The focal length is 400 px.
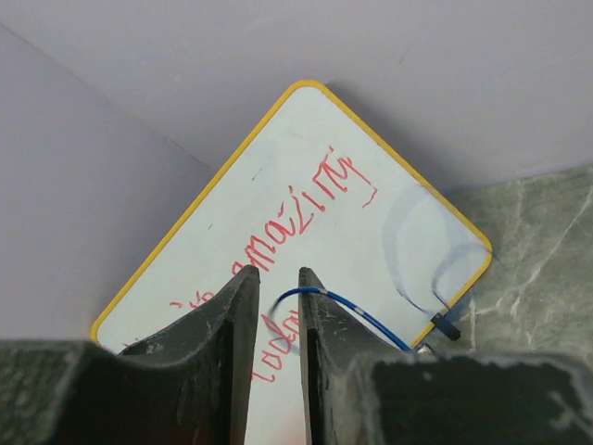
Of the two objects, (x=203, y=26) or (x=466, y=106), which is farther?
(x=466, y=106)

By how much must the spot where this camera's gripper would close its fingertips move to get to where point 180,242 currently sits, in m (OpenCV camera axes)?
(-0.108, 0.001, 0.245)

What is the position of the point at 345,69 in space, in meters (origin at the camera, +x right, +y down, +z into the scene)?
(0.047, -0.147, 0.388)

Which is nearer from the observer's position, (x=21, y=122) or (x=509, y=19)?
(x=509, y=19)

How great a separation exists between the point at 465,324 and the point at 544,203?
0.162 meters

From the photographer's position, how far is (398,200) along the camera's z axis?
0.407m

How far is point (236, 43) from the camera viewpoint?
380 millimetres

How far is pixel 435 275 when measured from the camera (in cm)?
42.6

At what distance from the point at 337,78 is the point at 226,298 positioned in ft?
1.111

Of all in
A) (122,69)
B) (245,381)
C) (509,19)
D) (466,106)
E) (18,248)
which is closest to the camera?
(245,381)

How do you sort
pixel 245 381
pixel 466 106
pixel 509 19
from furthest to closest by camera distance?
pixel 466 106 → pixel 509 19 → pixel 245 381

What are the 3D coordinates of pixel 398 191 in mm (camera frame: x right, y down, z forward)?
(104, -31, 406)

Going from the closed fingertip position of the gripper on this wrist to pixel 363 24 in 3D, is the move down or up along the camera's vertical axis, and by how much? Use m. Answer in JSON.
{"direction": "up", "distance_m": 0.189}

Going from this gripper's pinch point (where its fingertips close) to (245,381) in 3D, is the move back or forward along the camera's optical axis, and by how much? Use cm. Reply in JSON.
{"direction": "back", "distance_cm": 4.4}

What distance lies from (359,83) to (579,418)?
40.2 centimetres

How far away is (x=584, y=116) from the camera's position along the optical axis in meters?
0.389

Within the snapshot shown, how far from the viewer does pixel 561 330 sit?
0.383 metres

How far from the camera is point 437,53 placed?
356 mm

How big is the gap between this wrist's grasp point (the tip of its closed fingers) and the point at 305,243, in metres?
0.257

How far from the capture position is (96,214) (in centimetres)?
43.2

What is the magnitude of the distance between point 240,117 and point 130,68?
12.8 centimetres

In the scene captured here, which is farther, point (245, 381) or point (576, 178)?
point (576, 178)

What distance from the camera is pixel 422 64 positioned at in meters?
0.369

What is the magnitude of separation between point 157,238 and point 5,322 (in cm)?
17.9

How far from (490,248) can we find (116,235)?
0.410 m

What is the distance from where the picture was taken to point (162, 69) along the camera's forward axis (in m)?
0.421

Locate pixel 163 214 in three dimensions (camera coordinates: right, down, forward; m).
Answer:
(-0.167, -0.010, 0.501)
